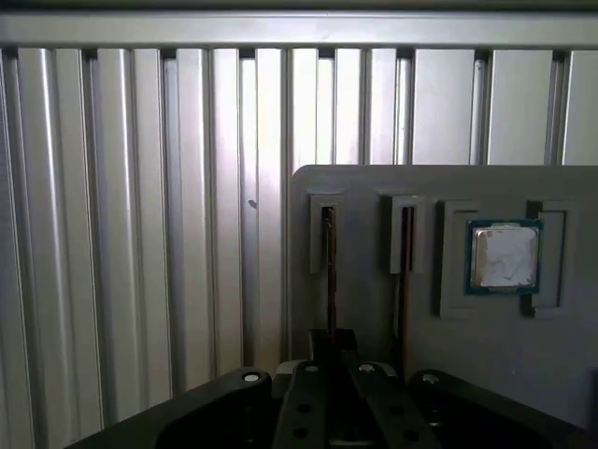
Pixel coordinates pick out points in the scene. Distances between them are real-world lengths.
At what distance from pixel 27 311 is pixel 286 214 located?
15.0 centimetres

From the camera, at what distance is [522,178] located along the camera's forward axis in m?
0.182

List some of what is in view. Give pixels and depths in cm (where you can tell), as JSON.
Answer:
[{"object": "processor chip", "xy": [505, 257], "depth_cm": 17.6}, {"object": "ram", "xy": [329, 267]}, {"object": "grey parts holder", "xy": [374, 196], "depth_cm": 18.2}]

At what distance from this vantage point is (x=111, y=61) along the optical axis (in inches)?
7.25

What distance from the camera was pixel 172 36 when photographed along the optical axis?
0.182m

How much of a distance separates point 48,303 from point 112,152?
0.291ft

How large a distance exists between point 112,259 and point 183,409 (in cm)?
12.7

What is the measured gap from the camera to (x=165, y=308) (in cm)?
19.7

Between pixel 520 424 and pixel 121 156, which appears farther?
pixel 121 156

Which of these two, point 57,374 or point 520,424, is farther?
point 57,374

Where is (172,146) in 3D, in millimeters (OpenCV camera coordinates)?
(-66, -43, 191)

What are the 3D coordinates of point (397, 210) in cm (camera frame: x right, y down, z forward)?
(4.4, -0.8, 16.4)

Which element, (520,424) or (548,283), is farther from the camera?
(548,283)

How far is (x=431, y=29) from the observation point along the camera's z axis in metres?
0.182

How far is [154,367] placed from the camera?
0.658 ft

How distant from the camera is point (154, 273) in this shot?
0.640 feet

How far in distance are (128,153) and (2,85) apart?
71 millimetres

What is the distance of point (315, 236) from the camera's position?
0.589 feet
